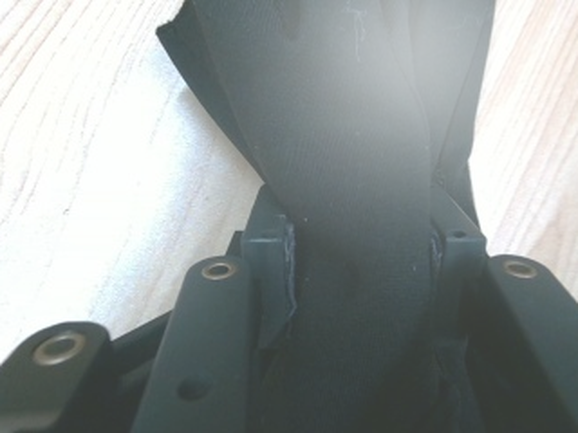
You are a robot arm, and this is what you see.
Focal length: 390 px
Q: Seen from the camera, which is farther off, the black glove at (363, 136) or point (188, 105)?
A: point (188, 105)
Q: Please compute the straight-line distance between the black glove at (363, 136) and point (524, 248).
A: 74 millimeters
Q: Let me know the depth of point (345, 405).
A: 84 millimeters
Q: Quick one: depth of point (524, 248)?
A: 118 millimeters
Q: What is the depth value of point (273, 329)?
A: 86 millimeters
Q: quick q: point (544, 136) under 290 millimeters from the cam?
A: yes
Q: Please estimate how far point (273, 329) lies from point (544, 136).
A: 114 millimeters
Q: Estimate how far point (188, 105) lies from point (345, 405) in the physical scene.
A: 93 millimeters
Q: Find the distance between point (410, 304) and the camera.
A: 79 millimeters
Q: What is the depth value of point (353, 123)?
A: 81 millimeters
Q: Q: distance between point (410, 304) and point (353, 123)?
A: 39 millimeters
